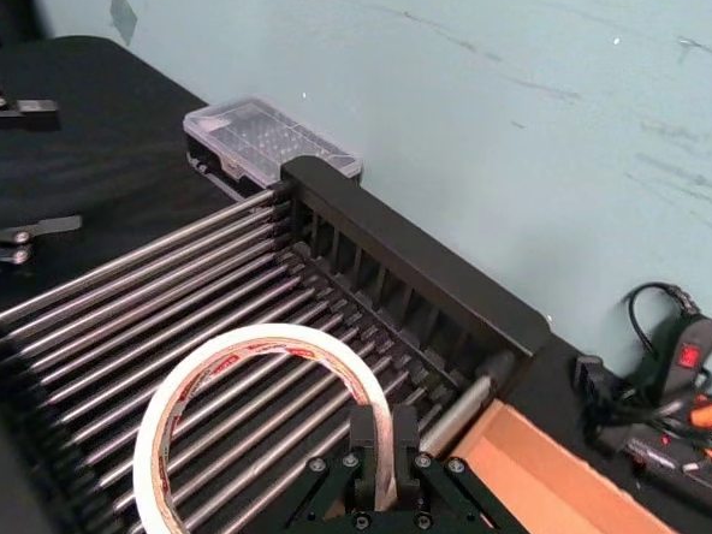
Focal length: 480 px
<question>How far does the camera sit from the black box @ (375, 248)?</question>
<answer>12.0 inches</answer>
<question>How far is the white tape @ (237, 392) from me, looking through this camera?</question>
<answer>11.7 inches</answer>
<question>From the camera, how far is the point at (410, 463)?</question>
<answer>6.1 inches</answer>
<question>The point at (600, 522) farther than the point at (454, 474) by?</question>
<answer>4.7 inches</answer>
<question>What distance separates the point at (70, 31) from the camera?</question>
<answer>31.3 inches</answer>
